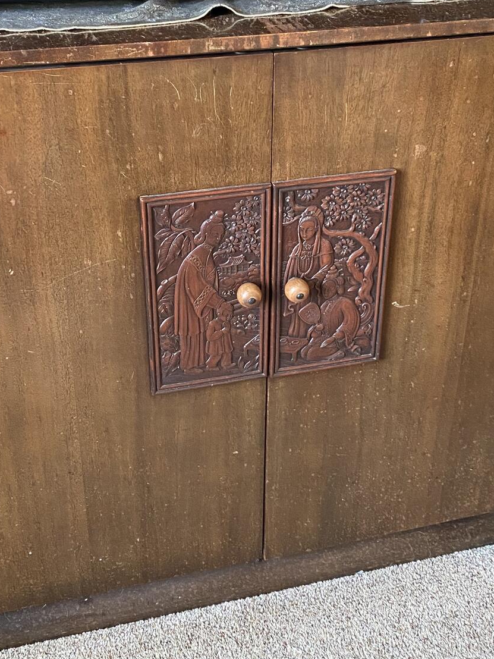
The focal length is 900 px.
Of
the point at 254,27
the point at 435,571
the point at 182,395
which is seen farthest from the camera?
the point at 435,571

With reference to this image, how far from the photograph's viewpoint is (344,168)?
1.11 meters

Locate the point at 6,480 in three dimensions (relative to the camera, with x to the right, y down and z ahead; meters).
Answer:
(-0.32, 0.20, 1.23)

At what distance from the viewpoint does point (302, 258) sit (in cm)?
115

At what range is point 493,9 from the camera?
3.49ft

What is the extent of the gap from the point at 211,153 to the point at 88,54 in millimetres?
184

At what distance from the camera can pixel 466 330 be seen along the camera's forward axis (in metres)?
1.30

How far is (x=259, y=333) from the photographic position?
1.20 metres

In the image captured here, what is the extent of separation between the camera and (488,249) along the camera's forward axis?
1234mm

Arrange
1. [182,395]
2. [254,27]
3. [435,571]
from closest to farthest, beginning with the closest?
1. [254,27]
2. [182,395]
3. [435,571]

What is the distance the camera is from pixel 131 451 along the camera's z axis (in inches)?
49.3

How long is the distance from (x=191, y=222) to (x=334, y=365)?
0.31m

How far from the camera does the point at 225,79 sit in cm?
101

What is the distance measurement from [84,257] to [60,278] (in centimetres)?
4

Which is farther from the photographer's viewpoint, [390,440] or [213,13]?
[390,440]

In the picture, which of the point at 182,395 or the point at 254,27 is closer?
the point at 254,27

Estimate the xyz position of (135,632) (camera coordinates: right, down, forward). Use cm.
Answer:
(-17, 46, 140)

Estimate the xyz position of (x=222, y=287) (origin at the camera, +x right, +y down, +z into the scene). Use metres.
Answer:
(-0.03, -0.05, 1.14)

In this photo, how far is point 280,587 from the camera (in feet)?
4.79

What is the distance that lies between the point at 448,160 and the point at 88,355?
522 mm

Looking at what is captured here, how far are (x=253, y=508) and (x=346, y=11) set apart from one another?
725 millimetres

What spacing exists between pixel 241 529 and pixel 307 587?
0.18 meters

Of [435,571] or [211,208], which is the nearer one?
[211,208]
